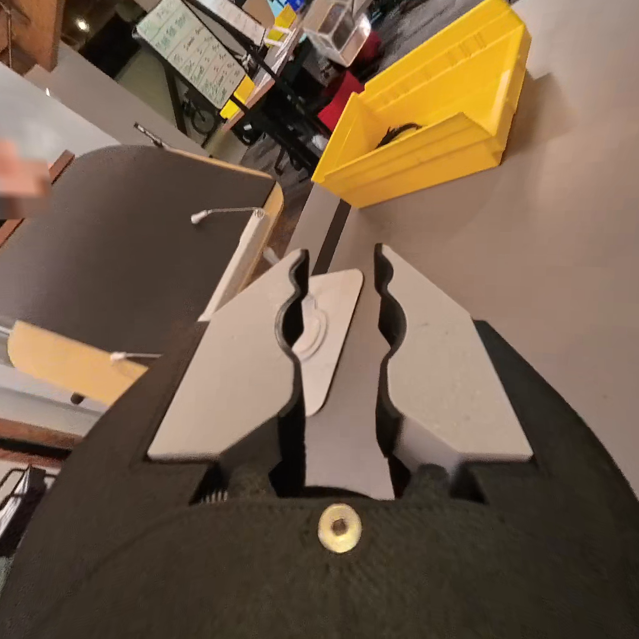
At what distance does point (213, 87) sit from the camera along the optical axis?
3.958ft

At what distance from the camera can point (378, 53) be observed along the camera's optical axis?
299.5 cm

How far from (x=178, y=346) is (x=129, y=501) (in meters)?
0.036

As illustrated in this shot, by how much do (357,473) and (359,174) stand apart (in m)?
0.403

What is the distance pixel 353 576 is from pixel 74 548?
1.60 inches

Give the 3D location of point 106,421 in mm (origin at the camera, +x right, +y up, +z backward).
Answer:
(-41, -19, -73)

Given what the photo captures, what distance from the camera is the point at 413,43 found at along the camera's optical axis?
8.260ft

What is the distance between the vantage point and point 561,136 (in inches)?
13.98

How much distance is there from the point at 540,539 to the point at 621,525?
0.051 feet

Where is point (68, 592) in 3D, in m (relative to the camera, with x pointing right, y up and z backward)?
(-0.032, -0.035, -0.052)

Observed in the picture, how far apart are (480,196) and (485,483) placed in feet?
1.410

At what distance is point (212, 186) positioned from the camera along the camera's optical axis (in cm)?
47.8

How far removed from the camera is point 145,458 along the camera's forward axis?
0.219 feet

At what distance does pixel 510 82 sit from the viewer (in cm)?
38.0

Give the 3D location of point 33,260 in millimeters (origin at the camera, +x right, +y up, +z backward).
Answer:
(-380, 83, -489)

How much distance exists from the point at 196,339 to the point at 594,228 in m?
0.356

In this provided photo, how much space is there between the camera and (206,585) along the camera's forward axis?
4.9cm

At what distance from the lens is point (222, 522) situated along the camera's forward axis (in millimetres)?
54
